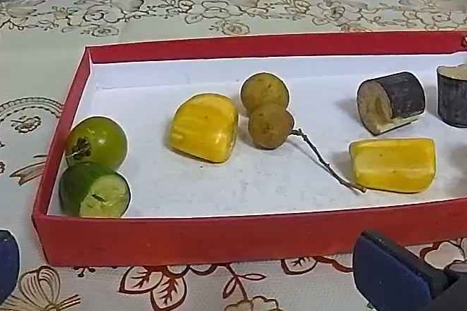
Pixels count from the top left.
A grasp on the yellow chunk located at (205, 124) requires a jaw opening of about 39 mm.
